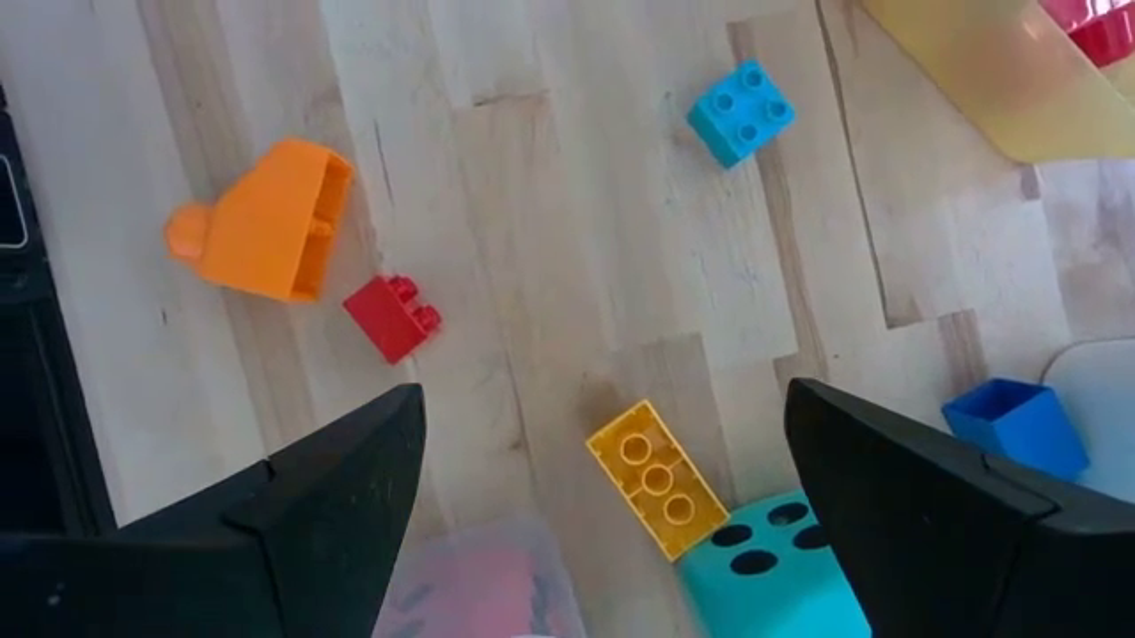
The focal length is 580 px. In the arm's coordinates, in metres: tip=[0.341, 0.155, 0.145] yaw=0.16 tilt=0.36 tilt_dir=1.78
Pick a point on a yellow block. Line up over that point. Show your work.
Yellow block: at (657, 477)
Going straight down, the gripper lands at: (594, 357)
Offset right in the picture ~ 0.026 m
Offset up in the picture ~ -0.050 m
Picture right, in the arm's axes = (cos(yaw), sin(yaw)) = (cos(0.16), sin(0.16)) = (0.987, 0.159)
Picture up, in the arm's axes = (-sin(yaw), cos(yaw)) = (-0.159, 0.987)
Move = offset right * picture right + offset up * picture up = 0.026 * (0.987, 0.159) + (-0.050) * (-0.159, 0.987) = (0.034, -0.045) m
Goal = tip + move = (0.341, 0.155) + (0.034, -0.045) = (0.375, 0.110) m
Distance to move = sqrt(0.034**2 + (-0.045)**2) = 0.056 m
Lined up before the move (within 0.02 m)? 0.056 >= 0.02, so no
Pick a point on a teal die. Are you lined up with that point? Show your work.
Teal die: at (779, 567)
Going straight down, the gripper lands at: (594, 357)
Offset right in the picture ~ 0.066 m
Offset up in the picture ~ -0.072 m
Picture right, in the arm's axes = (cos(yaw), sin(yaw)) = (cos(0.16), sin(0.16)) = (0.987, 0.159)
Picture up, in the arm's axes = (-sin(yaw), cos(yaw)) = (-0.159, 0.987)
Move = offset right * picture right + offset up * picture up = 0.066 * (0.987, 0.159) + (-0.072) * (-0.159, 0.987) = (0.077, -0.061) m
Goal = tip + move = (0.341, 0.155) + (0.077, -0.061) = (0.418, 0.094) m
Distance to move = sqrt(0.077**2 + (-0.061)**2) = 0.098 m
Lined up (within 0.02 m)? 0.098 >= 0.02, so no
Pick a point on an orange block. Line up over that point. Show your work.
Orange block: at (266, 224)
Going straight down, the gripper lands at: (594, 357)
Offset right in the picture ~ -0.131 m
Offset up in the picture ~ 0.055 m
Picture right, in the arm's axes = (cos(yaw), sin(yaw)) = (cos(0.16), sin(0.16)) = (0.987, 0.159)
Picture up, in the arm's axes = (-sin(yaw), cos(yaw)) = (-0.159, 0.987)
Move = offset right * picture right + offset up * picture up = -0.131 * (0.987, 0.159) + 0.055 * (-0.159, 0.987) = (-0.138, 0.033) m
Goal = tip + move = (0.341, 0.155) + (-0.138, 0.033) = (0.203, 0.188) m
Distance to move = sqrt((-0.138)**2 + 0.033**2) = 0.142 m
Lined up before the move (within 0.02 m)? 0.142 >= 0.02, so no
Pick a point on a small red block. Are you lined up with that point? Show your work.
Small red block: at (392, 319)
Going straight down, the gripper lands at: (594, 357)
Offset right in the picture ~ -0.081 m
Offset up in the picture ~ 0.017 m
Picture right, in the arm's axes = (cos(yaw), sin(yaw)) = (cos(0.16), sin(0.16)) = (0.987, 0.159)
Picture up, in the arm's axes = (-sin(yaw), cos(yaw)) = (-0.159, 0.987)
Move = offset right * picture right + offset up * picture up = -0.081 * (0.987, 0.159) + 0.017 * (-0.159, 0.987) = (-0.083, 0.004) m
Goal = tip + move = (0.341, 0.155) + (-0.083, 0.004) = (0.258, 0.159) m
Distance to move = sqrt((-0.083)**2 + 0.004**2) = 0.083 m
Lined up (within 0.02 m)? 0.083 >= 0.02, so no
